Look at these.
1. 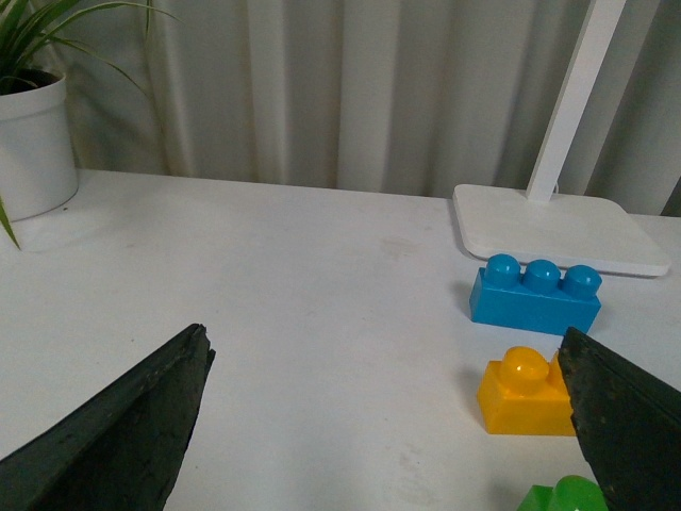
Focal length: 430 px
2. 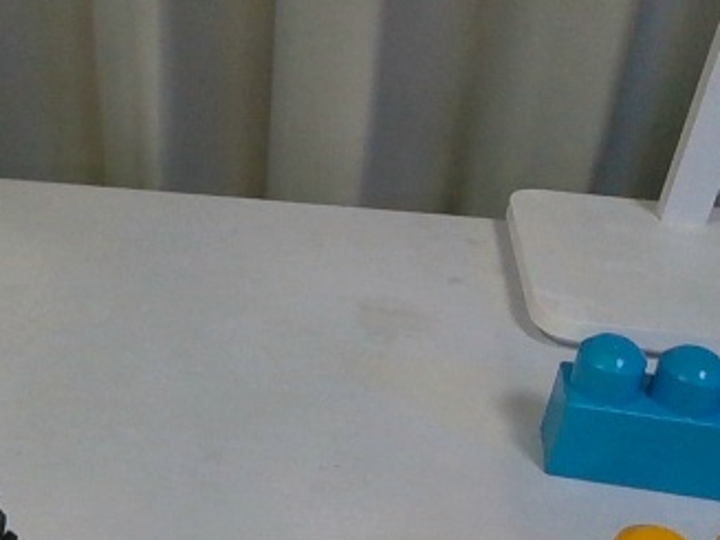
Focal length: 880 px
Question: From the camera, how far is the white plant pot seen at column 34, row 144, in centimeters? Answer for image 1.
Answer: approx. 46.3 centimeters

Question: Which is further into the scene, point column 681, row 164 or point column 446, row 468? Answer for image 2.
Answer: point column 681, row 164

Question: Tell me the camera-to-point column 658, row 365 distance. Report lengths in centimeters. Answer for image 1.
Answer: approx. 34.6 centimeters

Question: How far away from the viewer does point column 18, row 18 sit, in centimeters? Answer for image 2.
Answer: approx. 62.1 centimeters

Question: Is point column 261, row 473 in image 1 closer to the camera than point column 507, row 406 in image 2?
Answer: yes

